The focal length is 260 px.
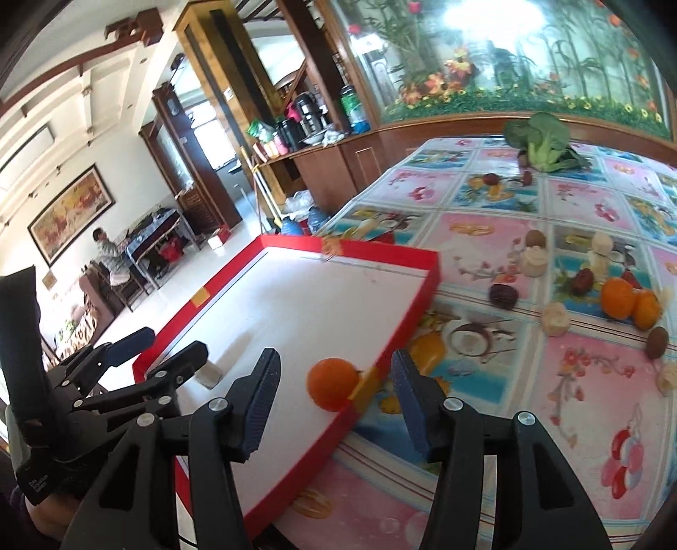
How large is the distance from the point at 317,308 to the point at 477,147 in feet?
1.670

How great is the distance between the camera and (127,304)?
2.769m

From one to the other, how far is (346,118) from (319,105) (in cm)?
37.4

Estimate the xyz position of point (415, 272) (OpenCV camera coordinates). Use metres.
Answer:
(0.071, -0.012, 0.226)

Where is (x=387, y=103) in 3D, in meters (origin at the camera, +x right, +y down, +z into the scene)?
(0.291, -1.025, 1.178)

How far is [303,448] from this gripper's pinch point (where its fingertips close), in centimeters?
6.9

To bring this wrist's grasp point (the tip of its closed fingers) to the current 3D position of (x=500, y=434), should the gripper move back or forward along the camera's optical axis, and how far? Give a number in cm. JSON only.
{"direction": "back", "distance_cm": 6.8}

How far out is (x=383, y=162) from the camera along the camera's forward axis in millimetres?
1392

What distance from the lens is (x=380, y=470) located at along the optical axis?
122 mm

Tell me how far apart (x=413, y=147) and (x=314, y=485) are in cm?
147.3

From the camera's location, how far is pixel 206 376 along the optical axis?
0.197 meters

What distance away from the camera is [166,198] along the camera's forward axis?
3.784 metres

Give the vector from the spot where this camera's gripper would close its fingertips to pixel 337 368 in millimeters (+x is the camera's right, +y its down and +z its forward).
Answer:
(0, 12, 18)

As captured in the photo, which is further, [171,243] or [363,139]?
[171,243]

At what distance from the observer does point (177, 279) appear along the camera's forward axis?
2.796 metres

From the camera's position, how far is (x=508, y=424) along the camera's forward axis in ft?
0.211

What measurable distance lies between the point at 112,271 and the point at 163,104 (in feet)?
7.604

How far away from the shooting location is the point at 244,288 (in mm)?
318

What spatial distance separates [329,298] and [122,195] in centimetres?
497.0

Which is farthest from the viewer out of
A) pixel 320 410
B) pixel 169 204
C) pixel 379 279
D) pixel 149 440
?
pixel 169 204

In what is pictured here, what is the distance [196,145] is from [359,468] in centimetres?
384.5

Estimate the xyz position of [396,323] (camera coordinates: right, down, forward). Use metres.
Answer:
(0.047, 0.028, 0.197)

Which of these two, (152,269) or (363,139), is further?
(152,269)

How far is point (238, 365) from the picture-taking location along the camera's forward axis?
0.708ft

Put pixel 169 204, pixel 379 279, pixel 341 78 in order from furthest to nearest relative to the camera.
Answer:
1. pixel 169 204
2. pixel 341 78
3. pixel 379 279

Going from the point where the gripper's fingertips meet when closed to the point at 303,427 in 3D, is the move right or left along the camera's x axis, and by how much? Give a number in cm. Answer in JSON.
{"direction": "left", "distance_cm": 2.3}

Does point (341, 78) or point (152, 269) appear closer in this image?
point (341, 78)
